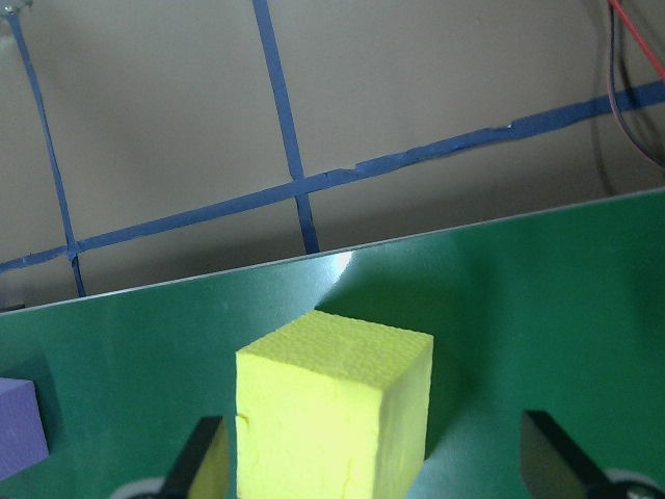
[request] i need the depth for the point at (299, 47)
I need it in inches.
[reply] 11.6
[request] Let me know how far beyond the point at (640, 37) the point at (191, 323) sits along the viewing direction. I need it in inches.
[reply] 2.2
[request] Tell me how far into the scene the point at (433, 447) sits, measured from the camera. I need it in inches.
[reply] 8.3
[request] Which lies at the greater depth: the point at (411, 271) or the point at (409, 58)?
[reply] point at (409, 58)
